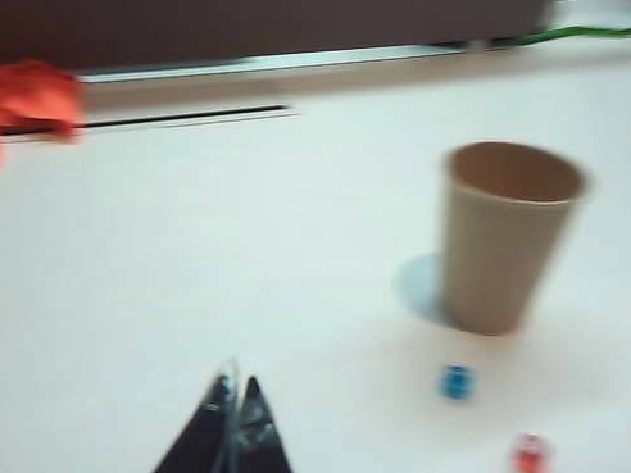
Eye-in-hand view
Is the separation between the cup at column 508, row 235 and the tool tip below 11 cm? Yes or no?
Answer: no
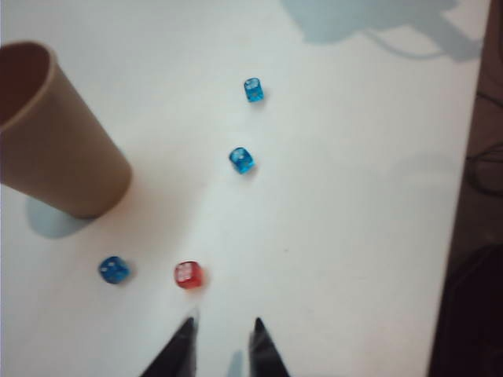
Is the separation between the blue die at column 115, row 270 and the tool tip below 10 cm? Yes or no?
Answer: no
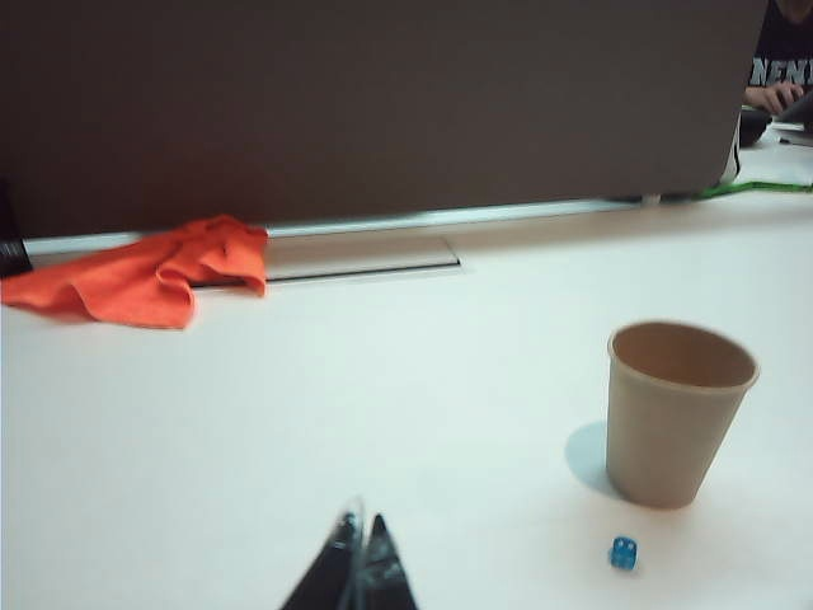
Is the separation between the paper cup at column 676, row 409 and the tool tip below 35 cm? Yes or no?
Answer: yes
